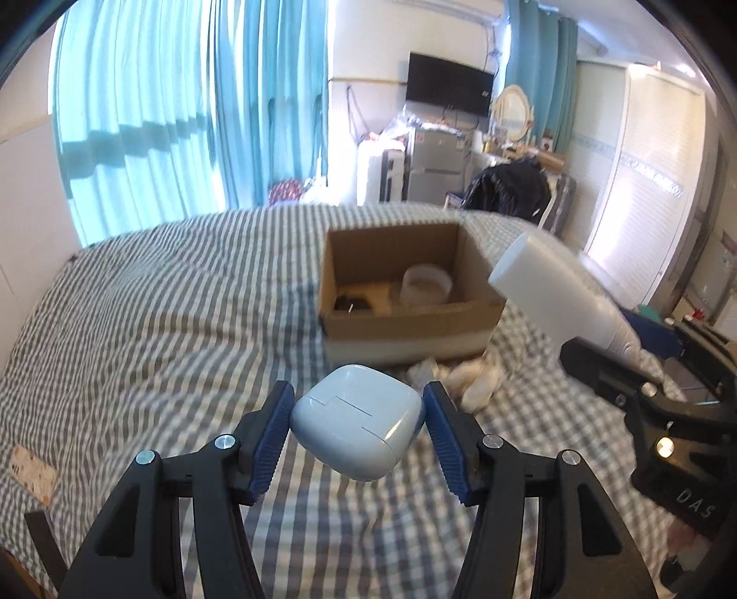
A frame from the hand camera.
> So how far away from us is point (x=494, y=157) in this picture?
About 5.5 ft
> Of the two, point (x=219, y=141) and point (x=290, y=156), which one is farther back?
Point (x=290, y=156)
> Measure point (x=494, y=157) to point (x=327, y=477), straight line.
About 7.3 ft
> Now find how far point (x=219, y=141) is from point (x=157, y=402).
About 7.4 ft
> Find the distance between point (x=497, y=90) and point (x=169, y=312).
About 8.7 ft
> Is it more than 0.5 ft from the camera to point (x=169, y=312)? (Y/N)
Y
